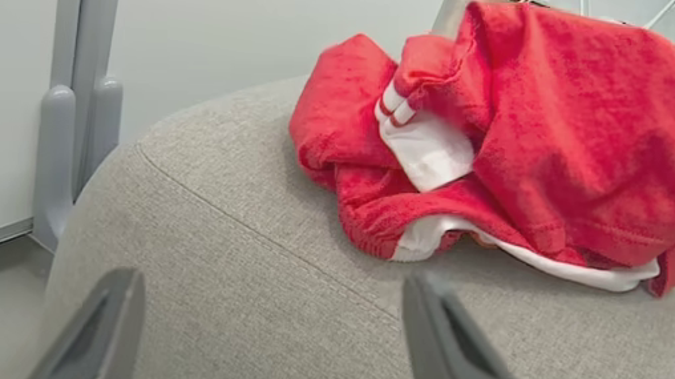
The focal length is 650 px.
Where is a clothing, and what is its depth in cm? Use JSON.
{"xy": [598, 145], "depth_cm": 31.9}
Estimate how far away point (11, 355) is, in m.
0.66
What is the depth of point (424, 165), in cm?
32.9
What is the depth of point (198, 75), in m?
0.85
